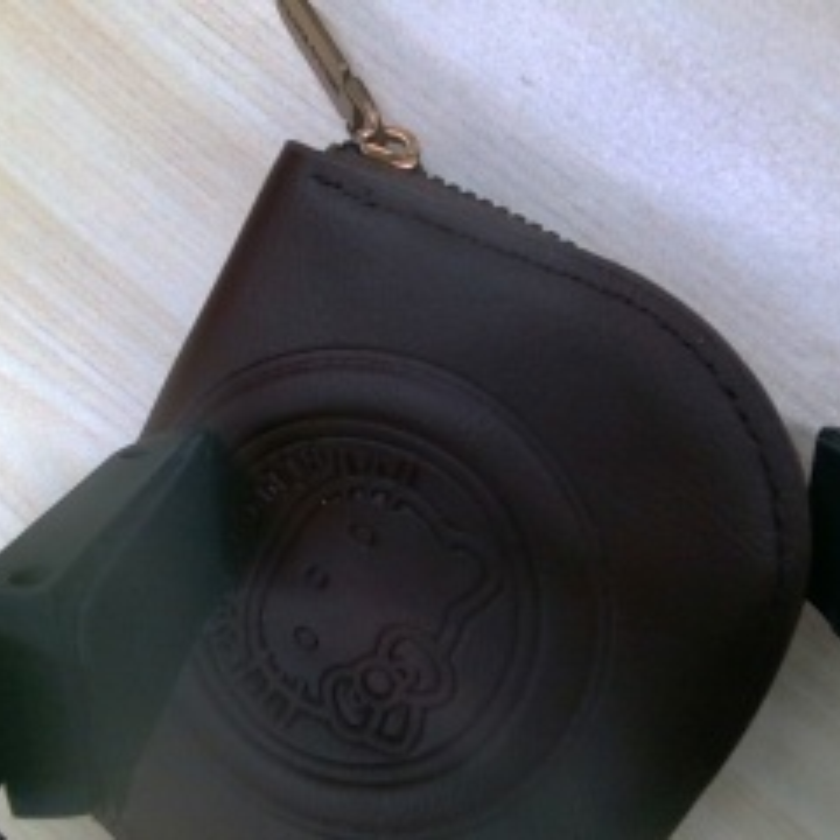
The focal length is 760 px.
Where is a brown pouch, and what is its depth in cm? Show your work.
Position in the image: (488, 652)
Endpoints: (238, 491), (806, 537)
Apparent size = √((806 − 238)² + (537 − 491)²) = 570 px
Actual size ≈ 6.8 cm
Distance from the camera = focal length × actual size ÷ apparent size = 760 × 6.8 ÷ 570 = 9.1 cm
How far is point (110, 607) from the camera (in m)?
0.065
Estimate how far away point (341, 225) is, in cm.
9.2
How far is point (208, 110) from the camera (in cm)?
11.9
